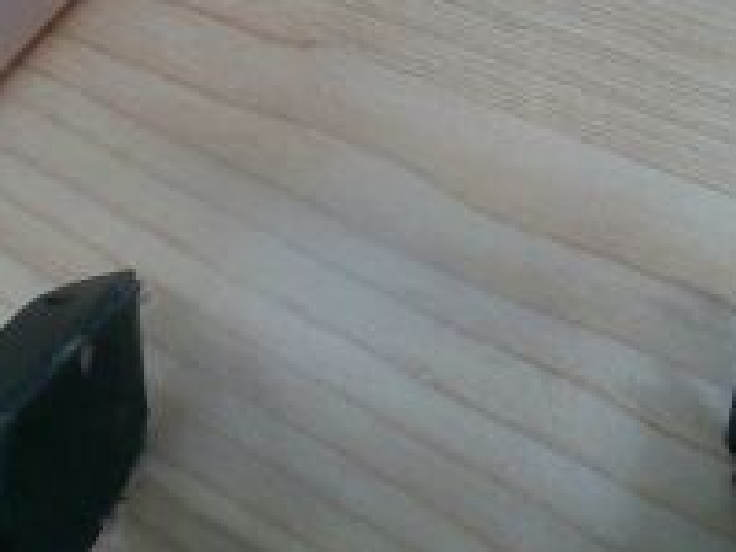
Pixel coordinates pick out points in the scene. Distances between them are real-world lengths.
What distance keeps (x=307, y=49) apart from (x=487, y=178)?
4.9 cm

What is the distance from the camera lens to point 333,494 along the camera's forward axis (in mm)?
132

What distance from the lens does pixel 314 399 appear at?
139 mm

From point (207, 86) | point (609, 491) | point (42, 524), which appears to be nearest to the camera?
point (42, 524)

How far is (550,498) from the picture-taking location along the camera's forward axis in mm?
130

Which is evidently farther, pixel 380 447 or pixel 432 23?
pixel 432 23

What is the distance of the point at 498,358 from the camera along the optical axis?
0.14 metres

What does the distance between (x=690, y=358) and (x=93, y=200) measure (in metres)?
0.12

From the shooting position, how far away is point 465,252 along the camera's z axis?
5.86 inches

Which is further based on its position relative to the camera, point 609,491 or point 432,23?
point 432,23

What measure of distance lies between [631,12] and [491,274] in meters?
0.07

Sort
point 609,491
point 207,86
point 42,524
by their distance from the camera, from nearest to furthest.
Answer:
1. point 42,524
2. point 609,491
3. point 207,86

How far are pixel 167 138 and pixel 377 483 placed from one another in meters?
0.08

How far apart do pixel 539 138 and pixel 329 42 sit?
0.05 m

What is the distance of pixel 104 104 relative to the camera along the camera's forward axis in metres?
0.17

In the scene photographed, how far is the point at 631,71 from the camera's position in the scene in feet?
0.54

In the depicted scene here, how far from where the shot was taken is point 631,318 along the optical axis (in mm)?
142

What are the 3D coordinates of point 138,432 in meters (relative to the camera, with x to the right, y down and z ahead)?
(-0.030, 0.020, 0.103)

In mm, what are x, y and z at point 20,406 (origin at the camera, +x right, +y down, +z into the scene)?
(-31, 12, 71)

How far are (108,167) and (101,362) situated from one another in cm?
8.3

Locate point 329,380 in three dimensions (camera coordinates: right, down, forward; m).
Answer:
(-0.007, 0.018, 0.141)

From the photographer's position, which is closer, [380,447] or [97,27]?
[380,447]

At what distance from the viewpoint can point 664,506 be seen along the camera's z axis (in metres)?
0.13
